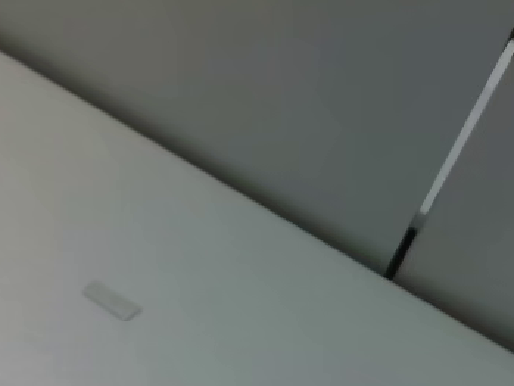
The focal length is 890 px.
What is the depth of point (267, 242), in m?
0.57
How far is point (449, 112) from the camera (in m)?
0.49
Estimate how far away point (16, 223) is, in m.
0.52
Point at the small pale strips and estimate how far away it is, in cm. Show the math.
Location: (111, 299)
Endpoints: (86, 287), (135, 316)
Size in the image = sqrt((135 - 86)**2 + (316 - 287)**2) = 57 px
Actual size ~ 3.2 cm
Distance from the camera = focal length * actual size / size in the image = 890 * 3.2 / 57 = 50.0 cm
